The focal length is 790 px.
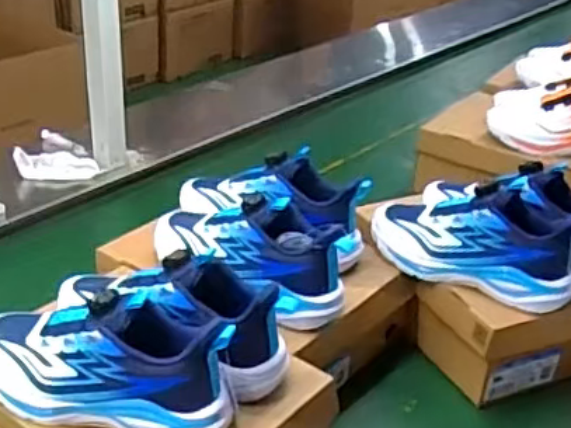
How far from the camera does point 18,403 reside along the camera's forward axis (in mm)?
684

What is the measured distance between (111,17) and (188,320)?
2.266 feet

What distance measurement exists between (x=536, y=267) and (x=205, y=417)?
42.6cm

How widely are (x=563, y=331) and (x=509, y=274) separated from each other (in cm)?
11.1

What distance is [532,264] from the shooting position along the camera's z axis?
0.879 meters

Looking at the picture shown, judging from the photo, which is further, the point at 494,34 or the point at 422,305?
the point at 494,34

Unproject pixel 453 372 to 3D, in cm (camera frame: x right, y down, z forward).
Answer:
(19.9, 18.8, 93.5)

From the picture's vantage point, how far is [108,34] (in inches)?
48.68

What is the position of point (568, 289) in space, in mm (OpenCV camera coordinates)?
(313, 84, 881)

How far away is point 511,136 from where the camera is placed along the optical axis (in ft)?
4.265

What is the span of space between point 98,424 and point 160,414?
62mm

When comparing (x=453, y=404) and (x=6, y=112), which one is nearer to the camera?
(x=453, y=404)

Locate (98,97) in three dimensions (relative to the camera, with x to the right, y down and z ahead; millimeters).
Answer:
(-299, -186, 1269)

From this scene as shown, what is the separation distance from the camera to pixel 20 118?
2386 mm

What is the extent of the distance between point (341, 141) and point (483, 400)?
0.835 metres

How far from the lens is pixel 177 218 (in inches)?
36.52

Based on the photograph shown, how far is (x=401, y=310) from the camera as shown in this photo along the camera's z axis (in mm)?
973

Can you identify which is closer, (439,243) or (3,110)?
(439,243)

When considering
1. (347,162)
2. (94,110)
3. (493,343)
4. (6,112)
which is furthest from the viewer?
(6,112)

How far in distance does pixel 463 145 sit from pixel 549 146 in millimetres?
142

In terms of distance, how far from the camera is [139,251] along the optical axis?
0.924 metres

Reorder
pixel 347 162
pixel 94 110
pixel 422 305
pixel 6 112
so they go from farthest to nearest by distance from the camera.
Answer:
1. pixel 6 112
2. pixel 347 162
3. pixel 94 110
4. pixel 422 305

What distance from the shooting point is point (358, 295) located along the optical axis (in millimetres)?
891
